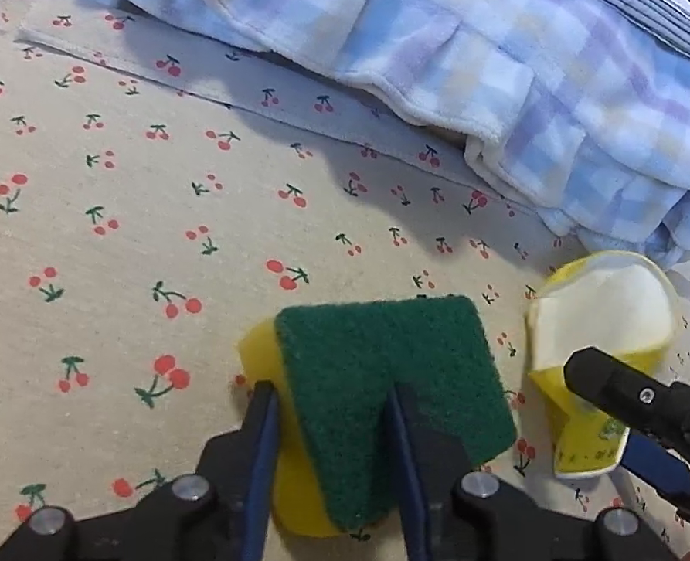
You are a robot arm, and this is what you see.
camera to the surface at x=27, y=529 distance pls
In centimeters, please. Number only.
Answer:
5.9
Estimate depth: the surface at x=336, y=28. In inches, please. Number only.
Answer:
7.9
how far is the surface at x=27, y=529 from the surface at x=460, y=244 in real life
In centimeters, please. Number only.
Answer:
23.5
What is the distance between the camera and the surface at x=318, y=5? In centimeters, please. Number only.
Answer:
19.5
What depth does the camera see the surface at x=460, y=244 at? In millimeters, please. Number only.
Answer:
254
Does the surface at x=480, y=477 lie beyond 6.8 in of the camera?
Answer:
No.
